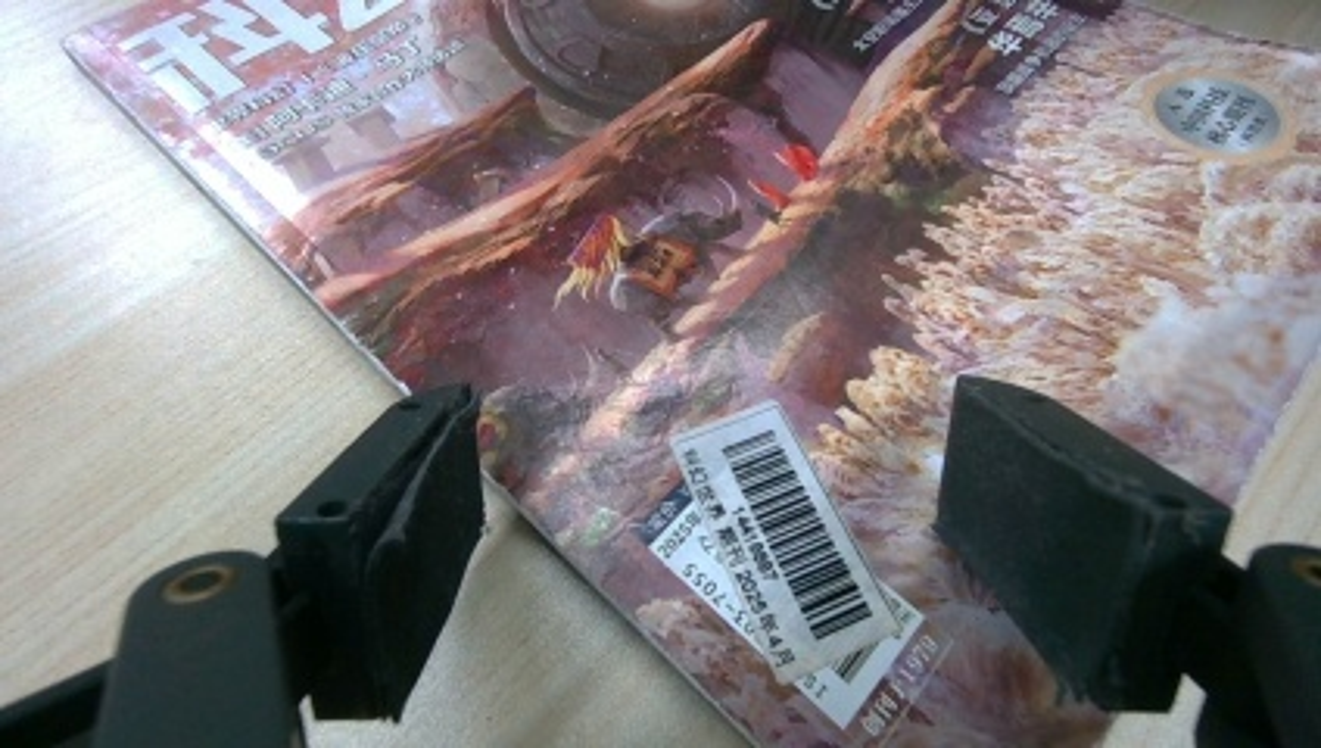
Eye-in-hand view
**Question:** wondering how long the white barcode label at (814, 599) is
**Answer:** The overall length of the white barcode label at (814, 599) works out to 4 centimetres.

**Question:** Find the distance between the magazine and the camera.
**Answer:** The magazine appears at a camera distance of 14 centimetres.

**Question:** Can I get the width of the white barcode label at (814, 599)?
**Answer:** The white barcode label at (814, 599) is roughly 2 centimetres across.

